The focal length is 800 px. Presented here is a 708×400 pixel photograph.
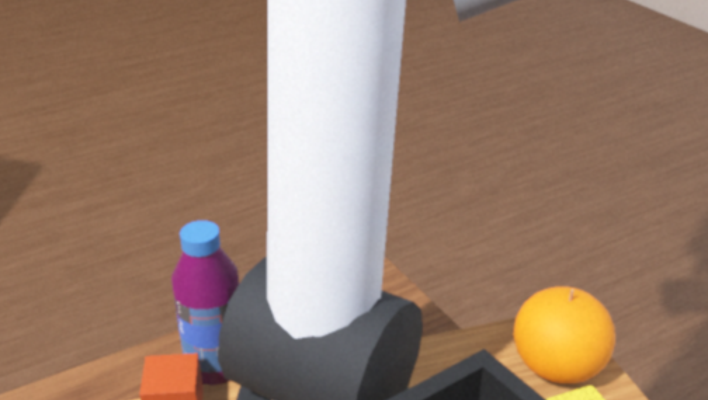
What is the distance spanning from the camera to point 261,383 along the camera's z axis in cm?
56.2

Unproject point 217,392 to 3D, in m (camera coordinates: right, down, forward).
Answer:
(-0.115, 0.162, 0.669)

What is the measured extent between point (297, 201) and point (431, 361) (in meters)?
0.27

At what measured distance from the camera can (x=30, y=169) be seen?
2.17 metres

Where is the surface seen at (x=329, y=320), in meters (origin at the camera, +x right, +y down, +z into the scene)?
(-0.016, 0.080, 0.531)

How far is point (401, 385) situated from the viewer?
1.952 ft

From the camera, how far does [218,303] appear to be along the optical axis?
0.63 m

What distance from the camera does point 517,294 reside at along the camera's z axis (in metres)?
1.74

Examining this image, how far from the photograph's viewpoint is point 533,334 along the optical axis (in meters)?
0.65

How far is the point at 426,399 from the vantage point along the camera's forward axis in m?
0.51

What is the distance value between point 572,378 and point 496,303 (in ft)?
3.50

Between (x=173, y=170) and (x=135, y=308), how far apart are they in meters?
0.57

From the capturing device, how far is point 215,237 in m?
0.62
